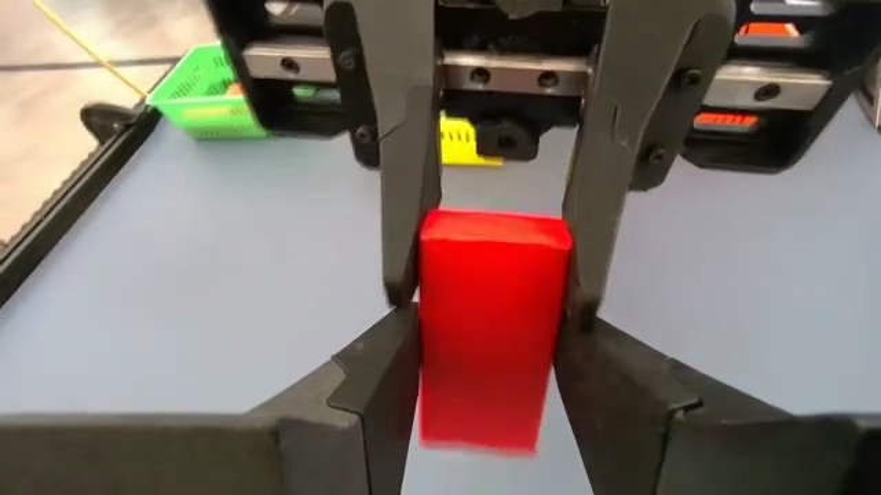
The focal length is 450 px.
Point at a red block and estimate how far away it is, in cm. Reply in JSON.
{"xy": [493, 255], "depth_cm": 9.0}
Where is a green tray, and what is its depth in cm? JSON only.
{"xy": [209, 112], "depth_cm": 45.1}
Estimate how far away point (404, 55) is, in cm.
10.5
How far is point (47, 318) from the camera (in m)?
0.362
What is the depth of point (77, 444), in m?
0.035
